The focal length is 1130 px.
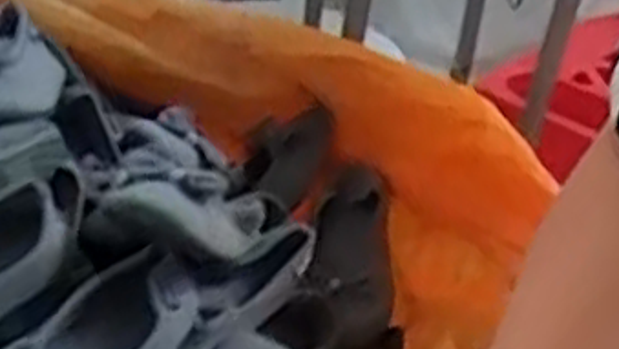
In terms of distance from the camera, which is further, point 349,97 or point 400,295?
point 349,97

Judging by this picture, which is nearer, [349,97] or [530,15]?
[349,97]

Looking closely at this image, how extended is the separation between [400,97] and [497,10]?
1.128 ft

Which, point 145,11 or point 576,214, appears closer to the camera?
point 576,214

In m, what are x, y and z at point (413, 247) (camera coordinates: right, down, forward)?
(0.105, 0.074, 1.142)

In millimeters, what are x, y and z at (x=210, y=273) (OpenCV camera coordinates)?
(-83, 83, 946)

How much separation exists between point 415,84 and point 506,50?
1.286 ft

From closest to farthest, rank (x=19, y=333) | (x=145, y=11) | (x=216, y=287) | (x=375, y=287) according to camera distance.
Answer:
(x=19, y=333) < (x=216, y=287) < (x=375, y=287) < (x=145, y=11)

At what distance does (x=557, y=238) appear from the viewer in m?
0.482

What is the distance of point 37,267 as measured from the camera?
75.0cm

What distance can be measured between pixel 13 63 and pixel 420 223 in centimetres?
47.0

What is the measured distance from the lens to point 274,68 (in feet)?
4.222

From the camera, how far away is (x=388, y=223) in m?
1.156

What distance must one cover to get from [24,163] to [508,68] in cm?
92.6

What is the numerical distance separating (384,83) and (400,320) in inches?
11.26

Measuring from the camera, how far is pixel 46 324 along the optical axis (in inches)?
29.18

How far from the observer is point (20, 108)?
0.859m

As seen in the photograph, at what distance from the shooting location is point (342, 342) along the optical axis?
1.062 m

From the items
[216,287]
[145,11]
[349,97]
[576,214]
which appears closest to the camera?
[576,214]

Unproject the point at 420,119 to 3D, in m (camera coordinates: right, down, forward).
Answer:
(0.116, -0.057, 1.189)

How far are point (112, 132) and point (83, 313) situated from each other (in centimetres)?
34.7

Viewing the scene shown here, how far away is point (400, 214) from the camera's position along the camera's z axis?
1161 millimetres

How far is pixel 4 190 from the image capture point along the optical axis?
2.582 ft
